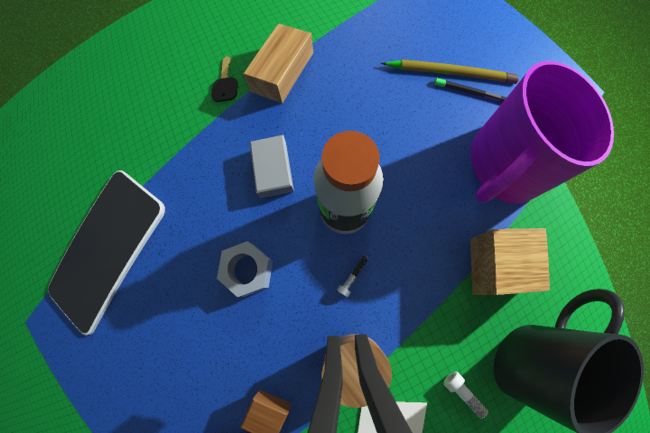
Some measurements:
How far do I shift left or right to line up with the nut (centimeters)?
8.5 cm to the left
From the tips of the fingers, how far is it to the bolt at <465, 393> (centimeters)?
14.9 cm
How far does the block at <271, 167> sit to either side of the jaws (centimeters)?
5.3 cm to the left
